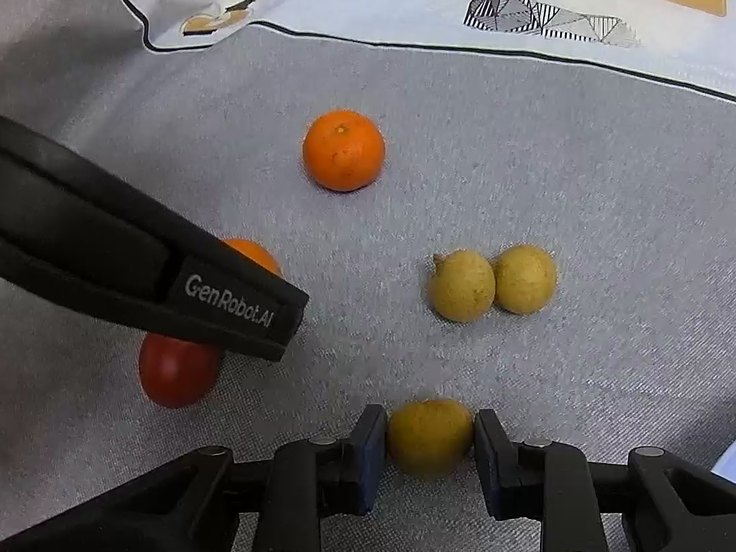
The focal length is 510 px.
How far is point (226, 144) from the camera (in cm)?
25.2
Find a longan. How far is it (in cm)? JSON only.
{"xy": [430, 437], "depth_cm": 13.6}
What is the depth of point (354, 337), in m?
0.195
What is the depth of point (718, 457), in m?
0.163
